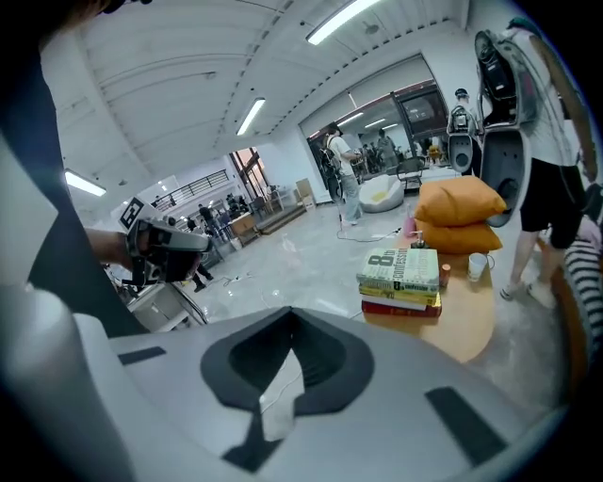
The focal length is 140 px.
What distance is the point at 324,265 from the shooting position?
163.7 centimetres

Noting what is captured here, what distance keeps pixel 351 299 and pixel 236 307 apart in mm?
1320

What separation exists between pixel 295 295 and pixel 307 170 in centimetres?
391.6

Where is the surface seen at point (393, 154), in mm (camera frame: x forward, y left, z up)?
(2642, -2279, 2036)

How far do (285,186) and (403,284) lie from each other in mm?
5307

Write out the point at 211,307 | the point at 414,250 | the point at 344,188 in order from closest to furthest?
the point at 414,250, the point at 211,307, the point at 344,188

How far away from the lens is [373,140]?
2.770 m

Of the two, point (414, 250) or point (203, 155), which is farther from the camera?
point (203, 155)

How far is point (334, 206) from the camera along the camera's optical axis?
3.762m

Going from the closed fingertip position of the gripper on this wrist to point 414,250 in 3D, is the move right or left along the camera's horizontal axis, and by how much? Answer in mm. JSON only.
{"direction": "right", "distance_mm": 424}

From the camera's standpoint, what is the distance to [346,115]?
2.611 m

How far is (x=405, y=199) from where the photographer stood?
224.4cm

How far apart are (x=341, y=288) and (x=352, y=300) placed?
18.4 centimetres

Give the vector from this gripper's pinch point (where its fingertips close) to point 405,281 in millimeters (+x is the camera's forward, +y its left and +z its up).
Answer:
(231, -318, -61)

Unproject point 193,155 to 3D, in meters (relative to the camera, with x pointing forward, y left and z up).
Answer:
(2.947, 2.703, 2.279)

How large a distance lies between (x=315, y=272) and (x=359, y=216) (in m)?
1.478

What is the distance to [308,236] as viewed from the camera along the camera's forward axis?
261.6 centimetres

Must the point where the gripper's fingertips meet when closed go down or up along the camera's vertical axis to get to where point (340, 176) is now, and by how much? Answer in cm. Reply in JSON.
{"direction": "up", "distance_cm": 104.4}

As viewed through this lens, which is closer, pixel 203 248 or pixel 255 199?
pixel 203 248

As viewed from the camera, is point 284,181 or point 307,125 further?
point 284,181

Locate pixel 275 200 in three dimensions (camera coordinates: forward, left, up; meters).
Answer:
(5.276, 0.774, 1.593)

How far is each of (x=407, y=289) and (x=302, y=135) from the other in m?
4.673

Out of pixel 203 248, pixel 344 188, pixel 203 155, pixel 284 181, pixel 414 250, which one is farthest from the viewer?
pixel 284 181

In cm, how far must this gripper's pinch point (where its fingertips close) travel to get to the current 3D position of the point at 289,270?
177.7

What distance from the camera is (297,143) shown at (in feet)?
12.443

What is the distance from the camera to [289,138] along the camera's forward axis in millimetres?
3844

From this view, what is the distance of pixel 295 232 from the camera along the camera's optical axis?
309.2 cm
